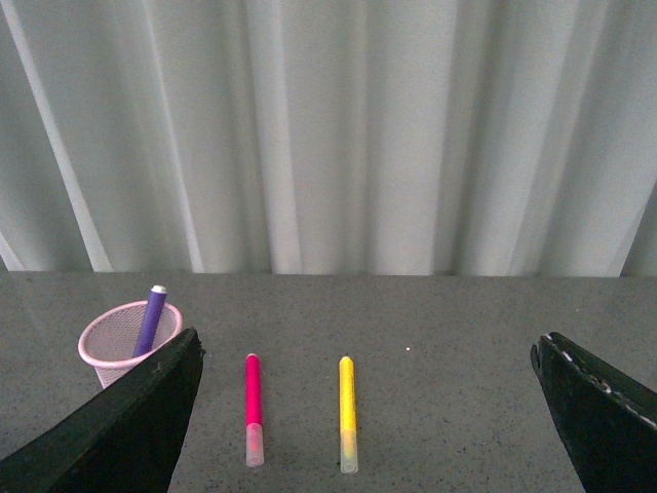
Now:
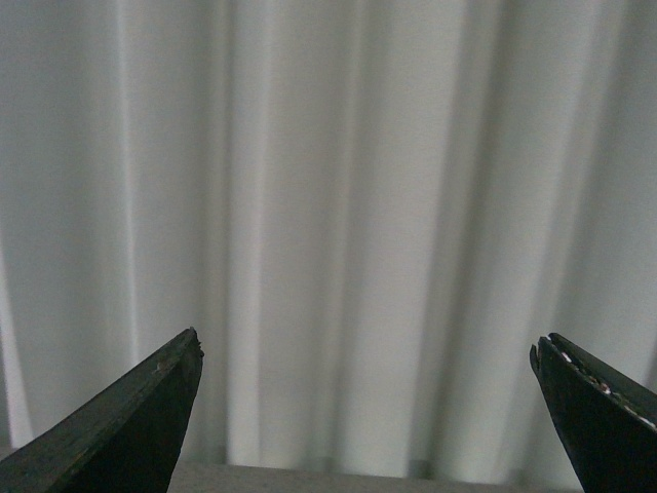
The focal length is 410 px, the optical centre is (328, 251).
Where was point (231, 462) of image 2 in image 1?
[277, 272]
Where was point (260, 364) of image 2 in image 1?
[296, 177]
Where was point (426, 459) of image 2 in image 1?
[452, 263]
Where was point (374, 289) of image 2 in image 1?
[404, 93]
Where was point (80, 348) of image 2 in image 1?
[128, 176]
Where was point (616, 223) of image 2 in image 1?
out of view
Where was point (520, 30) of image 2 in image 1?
out of view
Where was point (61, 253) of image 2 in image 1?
[92, 77]
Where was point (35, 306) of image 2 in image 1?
[80, 133]
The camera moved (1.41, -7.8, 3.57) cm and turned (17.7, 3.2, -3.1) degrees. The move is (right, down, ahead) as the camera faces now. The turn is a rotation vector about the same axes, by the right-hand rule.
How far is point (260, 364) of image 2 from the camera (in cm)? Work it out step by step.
Match in image 1: (296, 177)
Lens distortion: small
Corrected for the turn = (296, 177) rotated by (-17.7, -3.2, 3.1) degrees = (274, 302)
Shift in y = 302 − 364 = -62 px
Pixels from centre = 302 − 251 = 51 px
Depth = (focal length × move down − pixels from centre × move ahead) / shift = (410 × (-7.8) − 51 × 3.57) / (-62) = (-3198 − 182.07) / (-62) = -3380.07 / (-62) = 54.5 cm
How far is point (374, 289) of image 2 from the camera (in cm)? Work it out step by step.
Match in image 1: (404, 93)
Lens distortion: small
Corrected for the turn = (404, 93) rotated by (-17.7, -3.2, 3.1) degrees = (381, 231)
Shift in y = 231 − 289 = -58 px
Pixels from centre = 231 − 251 = -20 px
Depth = (focal length × move down − pixels from centre × move ahead) / shift = (410 × (-7.8) − (-20) × 3.57) / (-58) = (-3198 − (-71.4)) / (-58) = -3126.6 / (-58) = 53.9 cm
